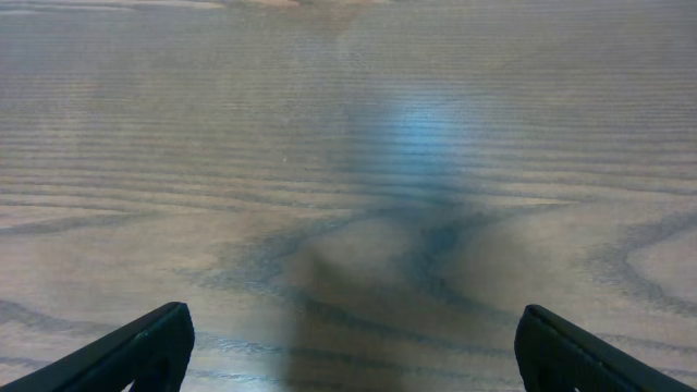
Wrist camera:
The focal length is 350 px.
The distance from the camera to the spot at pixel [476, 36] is 0.267 meters.
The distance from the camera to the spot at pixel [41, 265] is 0.206 meters.
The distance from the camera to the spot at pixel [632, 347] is 0.178 meters.
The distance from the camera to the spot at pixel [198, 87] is 0.256 meters.
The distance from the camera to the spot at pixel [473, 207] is 0.212 meters.
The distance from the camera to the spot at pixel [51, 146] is 0.240 meters.
